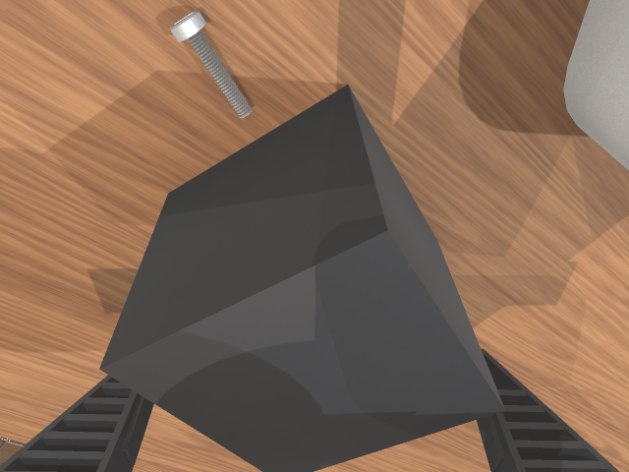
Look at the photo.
I need the depth offset of the bolt @ 210,59 relative to the block @ 302,304, please.
A) 2.0 inches
B) 1.1 inches
=> B)
Give the 3D distance separating the bolt @ 210,59 and the block @ 302,304.
A) 2.5 inches
B) 9.1 inches
C) 4.8 inches
=> A)
Depth of point 557,197 from the viewer?
A) 11.8 inches
B) 5.4 inches
=> B)
is point 41,368 nearer to camera compared to point 434,39
A) Yes
B) No
=> B)
Of the two, point 76,347 and point 572,162, which one is farther back?
A) point 76,347
B) point 572,162
=> A)
Say the depth of point 47,221.
A) 1.4 inches
B) 5.4 inches
C) 2.7 inches
=> B)
